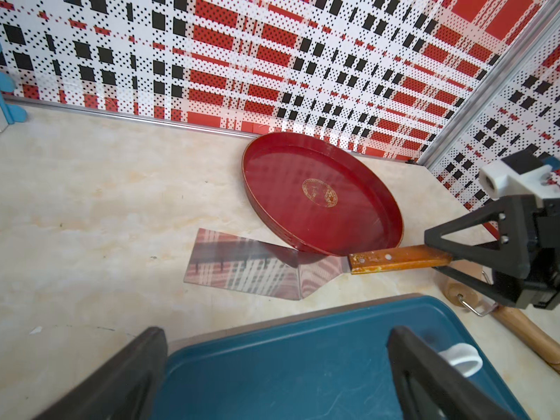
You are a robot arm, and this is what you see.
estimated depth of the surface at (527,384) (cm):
30.8
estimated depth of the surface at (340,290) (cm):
30.8
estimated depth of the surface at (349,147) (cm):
65.1
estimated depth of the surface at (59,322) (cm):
18.8
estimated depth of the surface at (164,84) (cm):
42.9
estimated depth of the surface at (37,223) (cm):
23.1
